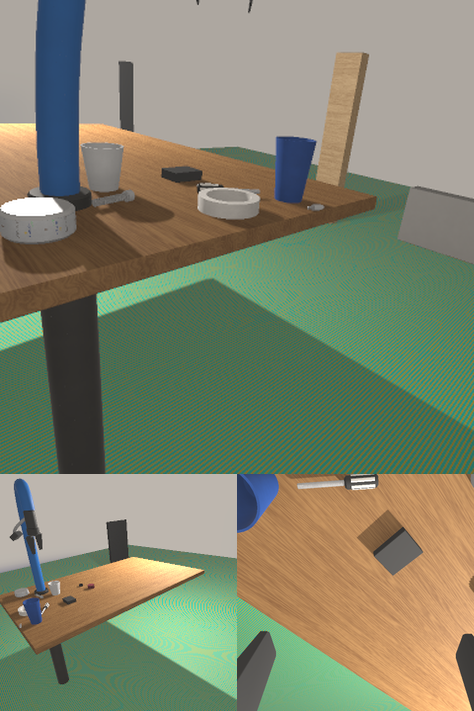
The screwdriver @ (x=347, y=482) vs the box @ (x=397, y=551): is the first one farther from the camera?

No

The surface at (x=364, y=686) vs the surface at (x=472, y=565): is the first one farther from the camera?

Yes

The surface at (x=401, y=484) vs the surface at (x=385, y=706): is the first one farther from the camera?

No

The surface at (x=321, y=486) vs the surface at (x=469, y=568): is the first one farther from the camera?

No

